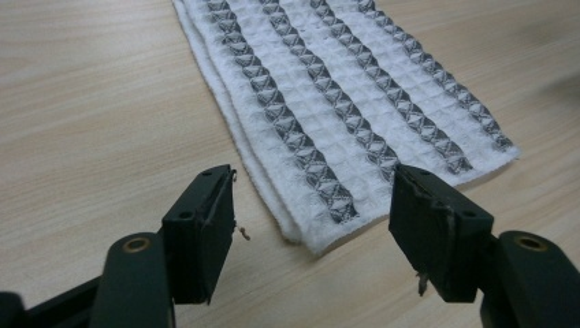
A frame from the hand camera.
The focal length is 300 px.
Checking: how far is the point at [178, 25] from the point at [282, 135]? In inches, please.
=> 4.0 in
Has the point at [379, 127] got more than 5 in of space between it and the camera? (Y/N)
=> Y
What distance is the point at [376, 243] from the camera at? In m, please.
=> 0.135 m
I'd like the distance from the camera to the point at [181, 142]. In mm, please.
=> 145 mm
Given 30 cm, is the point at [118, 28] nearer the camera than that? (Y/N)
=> Y
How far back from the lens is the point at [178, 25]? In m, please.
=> 0.185 m
